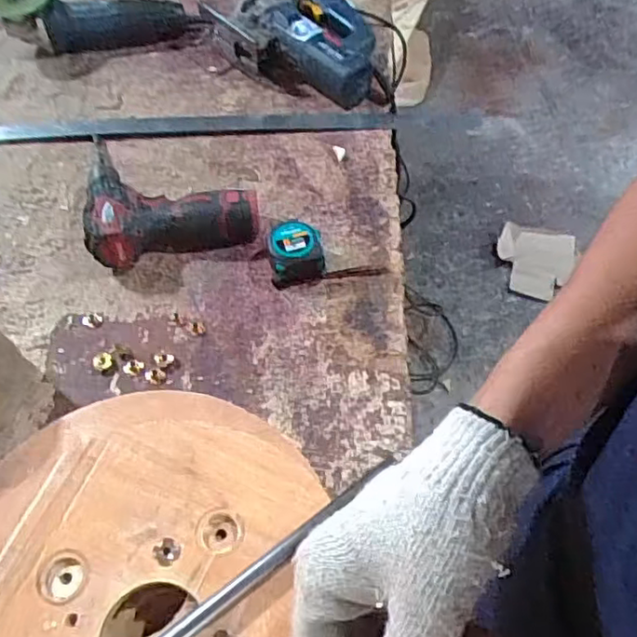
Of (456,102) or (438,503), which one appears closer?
(438,503)

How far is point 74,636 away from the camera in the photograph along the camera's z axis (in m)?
0.45

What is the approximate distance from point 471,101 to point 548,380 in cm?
169.7

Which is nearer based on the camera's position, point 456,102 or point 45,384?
point 45,384

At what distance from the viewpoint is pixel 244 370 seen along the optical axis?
651 mm

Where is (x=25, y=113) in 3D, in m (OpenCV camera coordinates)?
(-0.403, -0.282, 0.862)

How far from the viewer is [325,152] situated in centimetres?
80.7

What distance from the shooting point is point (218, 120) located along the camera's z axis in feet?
2.76

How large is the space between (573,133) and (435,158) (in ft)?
1.35

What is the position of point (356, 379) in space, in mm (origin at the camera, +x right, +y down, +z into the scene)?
(39, 62, 640)

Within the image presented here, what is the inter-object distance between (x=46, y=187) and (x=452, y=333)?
97.9 centimetres

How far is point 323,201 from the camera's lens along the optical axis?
766 mm

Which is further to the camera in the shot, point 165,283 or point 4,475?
point 165,283

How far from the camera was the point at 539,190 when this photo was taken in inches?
67.10

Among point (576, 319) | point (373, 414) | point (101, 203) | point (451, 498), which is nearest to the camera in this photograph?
point (451, 498)

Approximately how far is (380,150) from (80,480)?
53.8cm

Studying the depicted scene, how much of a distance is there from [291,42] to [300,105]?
0.273 ft

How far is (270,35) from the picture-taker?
853mm

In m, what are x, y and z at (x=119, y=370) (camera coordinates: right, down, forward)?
(-0.207, 0.054, 0.652)

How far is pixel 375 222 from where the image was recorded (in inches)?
29.46

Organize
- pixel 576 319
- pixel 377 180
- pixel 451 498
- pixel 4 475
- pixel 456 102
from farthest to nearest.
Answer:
pixel 456 102 → pixel 377 180 → pixel 4 475 → pixel 576 319 → pixel 451 498

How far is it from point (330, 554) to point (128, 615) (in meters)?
0.28

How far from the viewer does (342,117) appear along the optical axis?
0.83m
